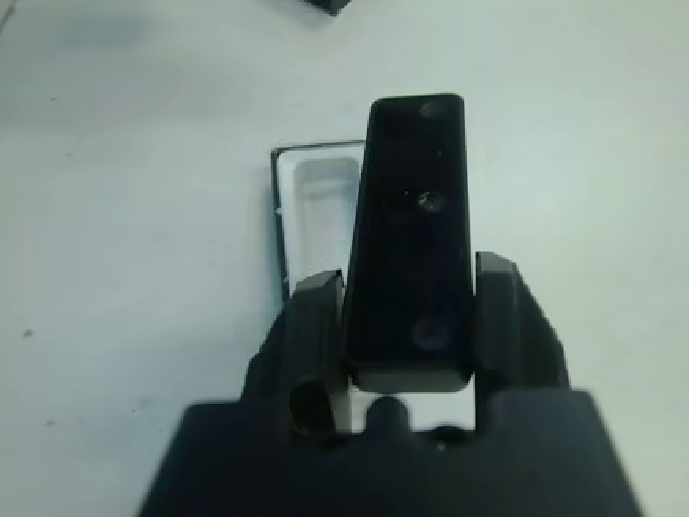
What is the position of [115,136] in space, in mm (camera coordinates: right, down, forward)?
(-109, -58, 244)

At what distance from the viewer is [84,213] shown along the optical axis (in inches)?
9.02

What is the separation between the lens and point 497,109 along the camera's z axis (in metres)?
0.243

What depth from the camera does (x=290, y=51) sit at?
0.260 m

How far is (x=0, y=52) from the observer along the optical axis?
0.266m

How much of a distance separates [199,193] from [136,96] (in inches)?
2.54

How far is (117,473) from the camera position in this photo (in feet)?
0.614

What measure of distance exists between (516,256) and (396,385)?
0.137 meters

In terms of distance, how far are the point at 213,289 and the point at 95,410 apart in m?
0.066

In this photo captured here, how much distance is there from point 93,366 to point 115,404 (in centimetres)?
1.9

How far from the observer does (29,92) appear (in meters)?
0.255

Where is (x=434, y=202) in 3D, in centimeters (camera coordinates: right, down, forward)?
(2.2, -1.4, 11.4)

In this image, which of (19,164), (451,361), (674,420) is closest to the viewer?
(451,361)

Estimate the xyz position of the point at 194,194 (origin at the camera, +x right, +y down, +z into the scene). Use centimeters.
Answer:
(-6.9, -2.9, 23.0)

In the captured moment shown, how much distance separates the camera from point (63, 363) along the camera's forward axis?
0.204 meters

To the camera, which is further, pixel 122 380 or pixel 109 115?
pixel 109 115

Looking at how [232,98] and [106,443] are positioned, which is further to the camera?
[232,98]

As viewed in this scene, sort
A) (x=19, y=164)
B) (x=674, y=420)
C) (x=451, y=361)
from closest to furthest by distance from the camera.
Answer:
(x=451, y=361), (x=674, y=420), (x=19, y=164)

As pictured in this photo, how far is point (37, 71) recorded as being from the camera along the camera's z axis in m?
0.260

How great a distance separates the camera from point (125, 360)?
20.3 centimetres

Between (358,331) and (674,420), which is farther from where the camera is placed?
(674,420)

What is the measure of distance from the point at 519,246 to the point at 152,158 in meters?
0.179

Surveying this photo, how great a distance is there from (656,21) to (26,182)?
0.345 meters
